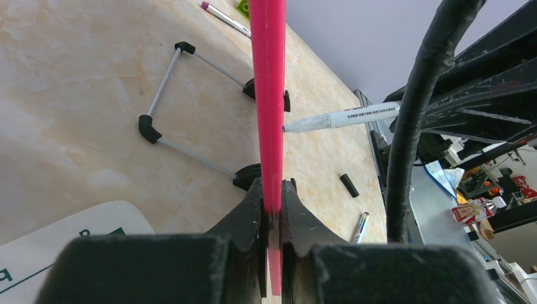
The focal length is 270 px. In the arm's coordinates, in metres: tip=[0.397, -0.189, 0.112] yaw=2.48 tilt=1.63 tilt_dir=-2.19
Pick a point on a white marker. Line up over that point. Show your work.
White marker: at (377, 112)
Spot straight below the gripper: (190, 248)
Offset right in the picture ≈ 0.043 m
Offset up in the picture ≈ 0.049 m
Picture right, in the arm's axes = (cos(yaw), sin(yaw)) = (cos(2.48), sin(2.48)) = (-0.789, 0.614)
Picture up, in the arm's axes = (-sin(yaw), cos(yaw)) = (-0.614, -0.789)
Move = offset right × picture right + offset up × picture up = 0.043 × (-0.789, 0.614) + 0.049 × (-0.614, -0.789) = (-0.064, -0.012) m
Target = tip + move = (0.397, -0.189) + (-0.064, -0.012) = (0.333, -0.201) m
Length of the move = √((-0.064)² + (-0.012)²) = 0.065 m
Lined up already (within 0.02 m)? 0.065 ≥ 0.02, so no
